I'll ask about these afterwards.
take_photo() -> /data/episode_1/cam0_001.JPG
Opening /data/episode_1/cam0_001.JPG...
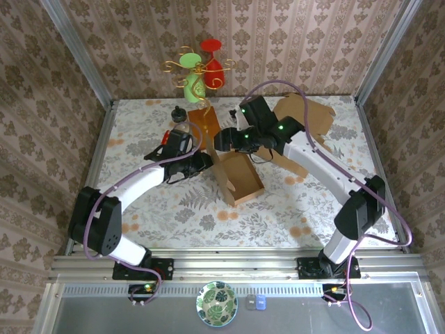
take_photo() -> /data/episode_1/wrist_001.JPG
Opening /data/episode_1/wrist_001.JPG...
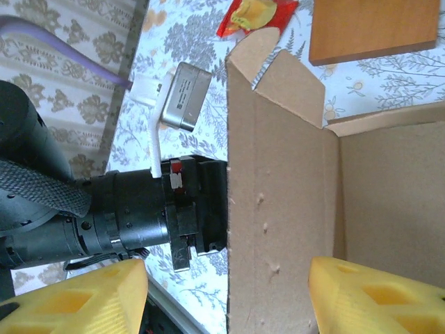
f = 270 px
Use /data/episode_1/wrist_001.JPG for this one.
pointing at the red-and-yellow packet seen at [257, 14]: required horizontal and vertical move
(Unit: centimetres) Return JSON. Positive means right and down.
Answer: {"right_cm": 4.3, "down_cm": -10.3}
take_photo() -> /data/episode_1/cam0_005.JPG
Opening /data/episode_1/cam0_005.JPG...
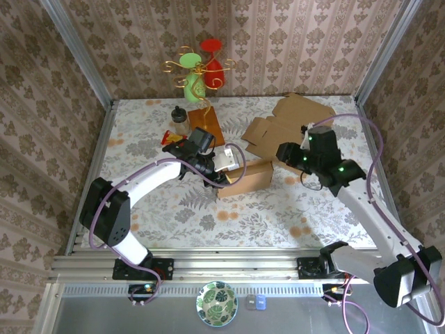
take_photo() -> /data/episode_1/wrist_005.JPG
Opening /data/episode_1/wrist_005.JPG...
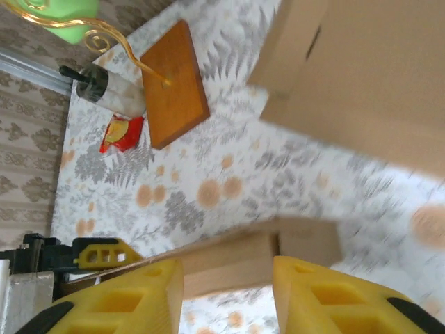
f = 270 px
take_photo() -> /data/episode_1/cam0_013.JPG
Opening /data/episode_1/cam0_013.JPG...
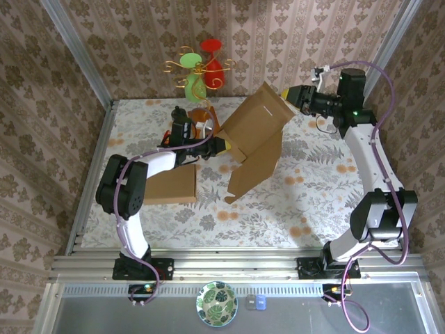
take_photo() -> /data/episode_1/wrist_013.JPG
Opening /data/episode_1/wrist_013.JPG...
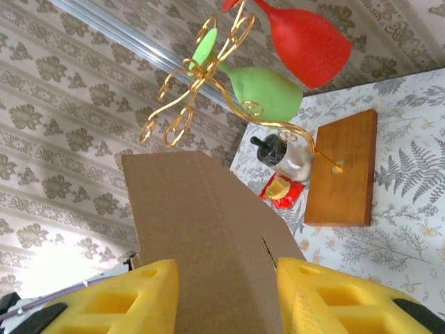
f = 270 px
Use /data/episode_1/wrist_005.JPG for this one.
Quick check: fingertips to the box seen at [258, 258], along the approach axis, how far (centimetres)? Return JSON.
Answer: {"answer_cm": 6.0}
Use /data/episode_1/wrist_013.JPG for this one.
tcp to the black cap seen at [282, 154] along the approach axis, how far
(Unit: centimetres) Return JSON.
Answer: {"answer_cm": 41.4}
